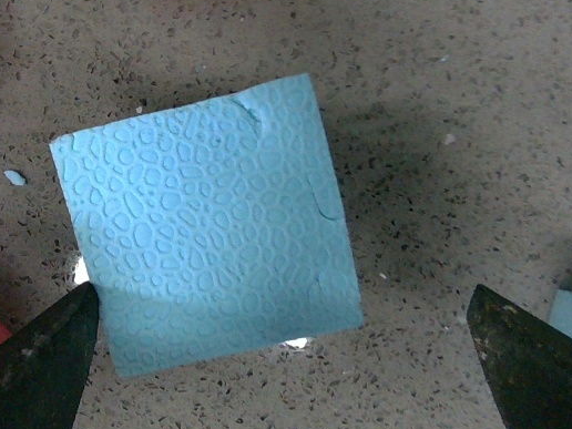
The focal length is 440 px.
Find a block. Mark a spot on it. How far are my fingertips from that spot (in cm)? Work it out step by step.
Where the fingertips would meet: at (283, 300), depth: about 10.2 cm
Block: at (206, 207), depth: about 9.5 cm
Ahead = object depth - fingertip depth = 9.5 - 10.2 = -0.7 cm
Right of the fingertips: about -1.7 cm
Down from the fingertips: about -2.1 cm
Total distance = sqrt(ahead^2 + right^2 + down^2) = sqrt((-0.7)^2 + (-1.7)^2 + (-2.1)^2) = 2.8 cm
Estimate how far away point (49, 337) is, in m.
0.08
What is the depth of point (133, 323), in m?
0.10
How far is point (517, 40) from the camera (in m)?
0.16
